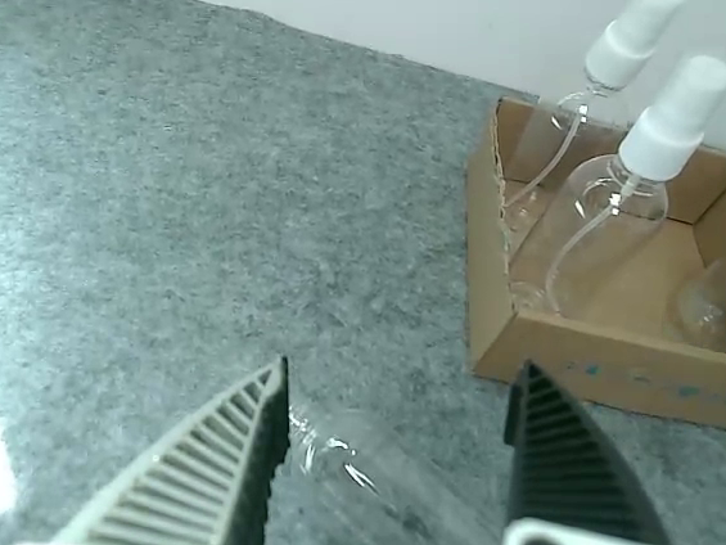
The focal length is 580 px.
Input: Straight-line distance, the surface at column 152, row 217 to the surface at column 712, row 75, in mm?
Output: approx. 279 millimetres
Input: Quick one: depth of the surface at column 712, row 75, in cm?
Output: approx. 23 centimetres
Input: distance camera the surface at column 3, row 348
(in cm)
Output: approx. 27 centimetres
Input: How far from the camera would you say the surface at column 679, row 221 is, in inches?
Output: approx. 18 inches
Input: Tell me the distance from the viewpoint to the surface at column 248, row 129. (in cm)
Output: approx. 40 centimetres
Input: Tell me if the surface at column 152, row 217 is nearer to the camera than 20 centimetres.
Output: no
